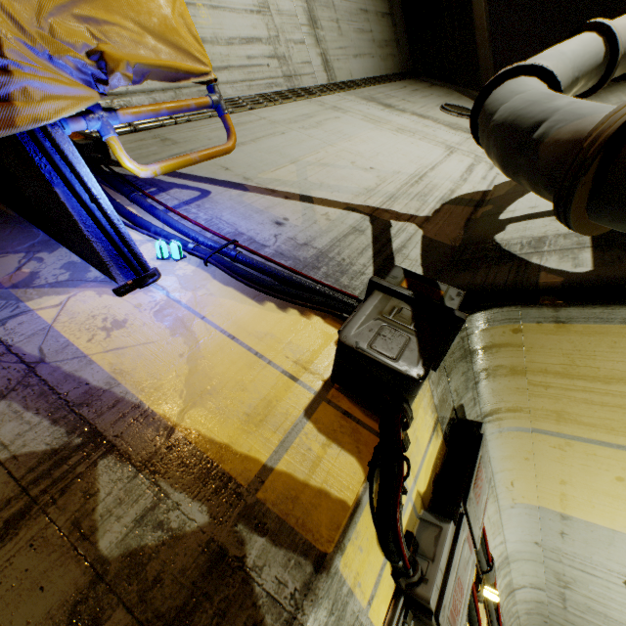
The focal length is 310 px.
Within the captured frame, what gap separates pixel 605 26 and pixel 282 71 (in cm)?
473

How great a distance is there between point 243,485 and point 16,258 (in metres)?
2.02

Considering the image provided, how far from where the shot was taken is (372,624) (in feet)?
4.54

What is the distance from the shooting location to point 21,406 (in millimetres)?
1374

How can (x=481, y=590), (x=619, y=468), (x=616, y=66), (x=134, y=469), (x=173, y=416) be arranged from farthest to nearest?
1. (x=616, y=66)
2. (x=481, y=590)
3. (x=619, y=468)
4. (x=173, y=416)
5. (x=134, y=469)

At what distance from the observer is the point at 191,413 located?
147 centimetres

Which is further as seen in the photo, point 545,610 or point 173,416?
point 545,610

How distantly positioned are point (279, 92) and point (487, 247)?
16.1 feet

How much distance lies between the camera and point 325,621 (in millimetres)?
1127

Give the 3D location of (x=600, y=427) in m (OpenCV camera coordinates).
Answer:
(2.02, 0.81, 2.21)

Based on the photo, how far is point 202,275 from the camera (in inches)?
83.8

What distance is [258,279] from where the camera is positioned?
2051 mm

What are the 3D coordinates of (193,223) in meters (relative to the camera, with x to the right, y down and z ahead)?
(-0.92, -0.69, 2.41)

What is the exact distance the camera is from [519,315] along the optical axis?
6.78 ft

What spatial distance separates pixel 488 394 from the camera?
2.45 m

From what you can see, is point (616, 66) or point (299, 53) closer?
point (616, 66)

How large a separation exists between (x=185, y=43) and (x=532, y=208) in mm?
3333

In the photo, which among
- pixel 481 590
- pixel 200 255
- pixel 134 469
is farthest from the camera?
pixel 481 590

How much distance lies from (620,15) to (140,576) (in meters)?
5.70

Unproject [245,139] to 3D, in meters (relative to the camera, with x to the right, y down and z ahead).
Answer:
(-0.86, -2.22, 4.00)

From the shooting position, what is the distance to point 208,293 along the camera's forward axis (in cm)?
202

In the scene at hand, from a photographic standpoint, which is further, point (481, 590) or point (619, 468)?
point (481, 590)

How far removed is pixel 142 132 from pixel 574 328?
4.56 m
